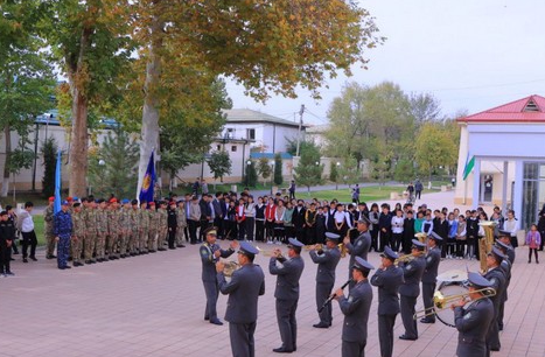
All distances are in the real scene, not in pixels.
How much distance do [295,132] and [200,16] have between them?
174 feet

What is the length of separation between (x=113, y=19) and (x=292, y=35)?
5.14 metres

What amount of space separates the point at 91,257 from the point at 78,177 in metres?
4.43

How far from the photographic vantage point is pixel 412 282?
10.8 m

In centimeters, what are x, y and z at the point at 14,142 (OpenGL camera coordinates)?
(-1531, 211, -4035)

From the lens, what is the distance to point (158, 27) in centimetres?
2281

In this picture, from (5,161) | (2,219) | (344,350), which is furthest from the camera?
(5,161)

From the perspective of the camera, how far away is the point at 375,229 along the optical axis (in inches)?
877

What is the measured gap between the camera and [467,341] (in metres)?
7.33

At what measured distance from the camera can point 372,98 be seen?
2898 inches

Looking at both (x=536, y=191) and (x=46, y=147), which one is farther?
(x=46, y=147)

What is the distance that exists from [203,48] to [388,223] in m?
8.49

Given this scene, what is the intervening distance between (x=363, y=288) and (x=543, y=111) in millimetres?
33477

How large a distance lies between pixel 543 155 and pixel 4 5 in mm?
18427

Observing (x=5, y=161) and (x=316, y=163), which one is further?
(x=316, y=163)

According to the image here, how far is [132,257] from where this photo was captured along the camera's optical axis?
1913 cm

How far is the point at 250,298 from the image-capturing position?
8.51 m

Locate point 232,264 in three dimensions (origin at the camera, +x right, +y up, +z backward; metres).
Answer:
(-0.60, -1.29, -10.25)

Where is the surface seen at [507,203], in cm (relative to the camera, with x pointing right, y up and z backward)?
(1048, -112, -3067)

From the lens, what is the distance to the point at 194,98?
85.1ft

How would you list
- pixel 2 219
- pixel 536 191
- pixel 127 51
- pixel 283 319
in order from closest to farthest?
1. pixel 283 319
2. pixel 2 219
3. pixel 127 51
4. pixel 536 191

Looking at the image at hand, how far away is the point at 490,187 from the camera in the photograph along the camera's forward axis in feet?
161
